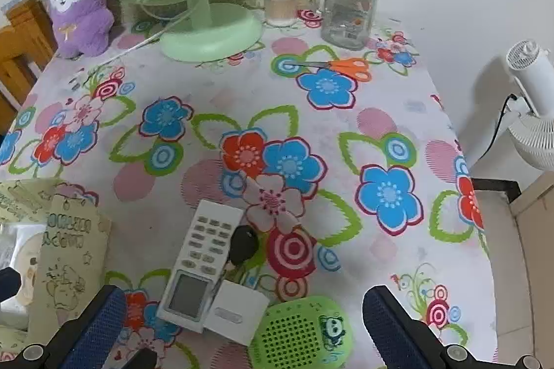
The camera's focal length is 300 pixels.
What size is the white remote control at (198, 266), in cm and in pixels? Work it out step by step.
Physical size: about 12.1 cm
Edges: (178, 325), (220, 203)
Size in pixels = sqrt((220 - 178)^2 + (325 - 203)^2) = 129 px
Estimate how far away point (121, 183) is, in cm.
33.7
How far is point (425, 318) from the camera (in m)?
0.24
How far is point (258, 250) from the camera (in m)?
0.29
